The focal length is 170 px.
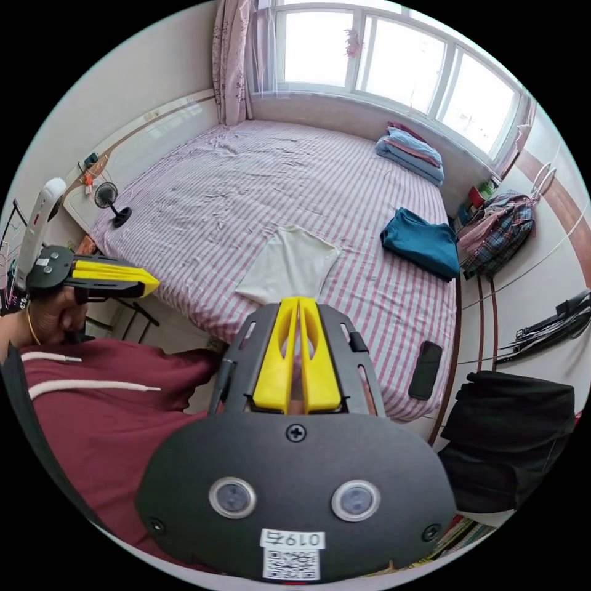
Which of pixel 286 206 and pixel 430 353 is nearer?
pixel 430 353

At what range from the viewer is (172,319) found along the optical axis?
1.142 metres

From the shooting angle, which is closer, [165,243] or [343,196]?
[165,243]

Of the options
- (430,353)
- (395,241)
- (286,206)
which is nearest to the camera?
(430,353)

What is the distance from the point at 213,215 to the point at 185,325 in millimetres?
840

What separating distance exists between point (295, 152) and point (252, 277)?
1.075 metres

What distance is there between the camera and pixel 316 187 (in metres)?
0.815

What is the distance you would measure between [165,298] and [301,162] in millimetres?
1115

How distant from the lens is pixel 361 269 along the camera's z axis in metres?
0.618

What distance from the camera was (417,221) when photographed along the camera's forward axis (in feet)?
2.124

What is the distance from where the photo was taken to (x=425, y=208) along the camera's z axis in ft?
2.620

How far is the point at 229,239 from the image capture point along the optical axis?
0.670 meters

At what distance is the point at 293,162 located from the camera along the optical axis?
3.019 ft

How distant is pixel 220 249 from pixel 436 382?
0.978m

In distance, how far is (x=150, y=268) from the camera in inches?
24.18

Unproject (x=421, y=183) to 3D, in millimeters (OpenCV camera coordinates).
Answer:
(923, -876, 911)

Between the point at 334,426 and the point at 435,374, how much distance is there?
2.197 ft

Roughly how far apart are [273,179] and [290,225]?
0.430 m

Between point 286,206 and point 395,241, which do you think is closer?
point 395,241

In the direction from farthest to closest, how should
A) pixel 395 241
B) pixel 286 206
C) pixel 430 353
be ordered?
pixel 286 206 > pixel 395 241 > pixel 430 353

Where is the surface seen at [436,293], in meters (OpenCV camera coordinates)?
(0.569, -0.027, 0.573)

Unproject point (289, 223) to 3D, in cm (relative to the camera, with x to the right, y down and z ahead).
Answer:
(-3.9, -33.1, 70.4)

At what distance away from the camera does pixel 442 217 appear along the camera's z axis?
77.7 centimetres
